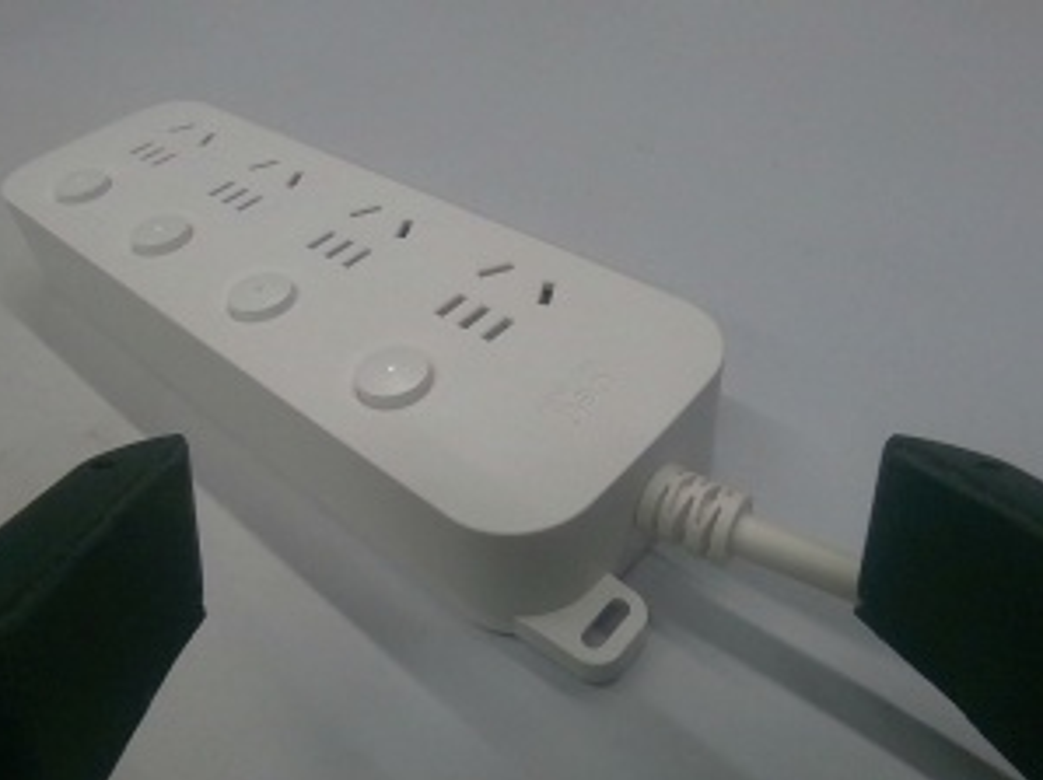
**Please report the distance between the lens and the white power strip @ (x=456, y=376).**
Approximately 14.2cm.

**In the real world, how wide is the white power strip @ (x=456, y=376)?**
About 7.4cm, judging by the image.

